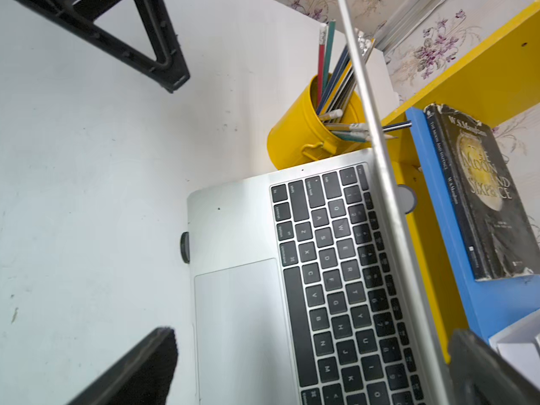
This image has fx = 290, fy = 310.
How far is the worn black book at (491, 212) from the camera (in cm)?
36.4
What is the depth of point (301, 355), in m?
0.25
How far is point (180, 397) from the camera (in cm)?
25.3
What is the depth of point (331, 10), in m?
0.66
